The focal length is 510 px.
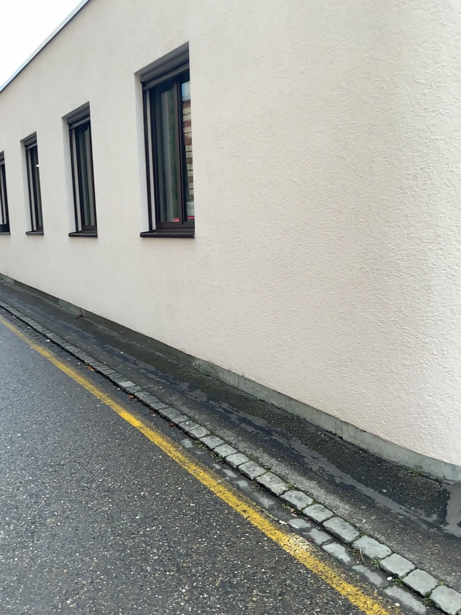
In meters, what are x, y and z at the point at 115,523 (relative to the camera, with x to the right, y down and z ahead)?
(-0.59, 1.16, 2.65)

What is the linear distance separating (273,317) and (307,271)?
53 centimetres

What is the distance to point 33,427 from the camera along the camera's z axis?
376cm

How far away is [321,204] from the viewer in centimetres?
346

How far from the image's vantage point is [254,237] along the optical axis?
4.09m

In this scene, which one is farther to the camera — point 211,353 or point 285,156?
point 211,353

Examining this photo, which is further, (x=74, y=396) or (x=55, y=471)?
(x=74, y=396)

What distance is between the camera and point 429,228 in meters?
2.89

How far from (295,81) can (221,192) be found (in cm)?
120

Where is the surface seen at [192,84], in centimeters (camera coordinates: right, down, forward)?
(-34, -196, 462)

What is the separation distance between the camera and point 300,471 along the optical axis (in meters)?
3.21

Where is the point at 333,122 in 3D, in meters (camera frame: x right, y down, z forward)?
(0.67, -1.15, 3.29)

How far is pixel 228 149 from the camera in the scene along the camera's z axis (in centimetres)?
428

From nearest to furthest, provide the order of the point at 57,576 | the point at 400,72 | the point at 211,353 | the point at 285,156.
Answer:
the point at 57,576 → the point at 400,72 → the point at 285,156 → the point at 211,353

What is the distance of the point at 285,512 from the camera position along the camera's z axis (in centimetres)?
282

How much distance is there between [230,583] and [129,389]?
105 inches

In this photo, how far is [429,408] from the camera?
303 centimetres

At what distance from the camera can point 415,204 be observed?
9.61 ft

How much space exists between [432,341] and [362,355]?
490mm

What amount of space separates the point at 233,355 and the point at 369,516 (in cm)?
201

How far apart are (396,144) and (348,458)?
1.97 m

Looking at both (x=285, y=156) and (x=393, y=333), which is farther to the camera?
(x=285, y=156)

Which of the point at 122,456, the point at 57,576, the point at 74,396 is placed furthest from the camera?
the point at 74,396
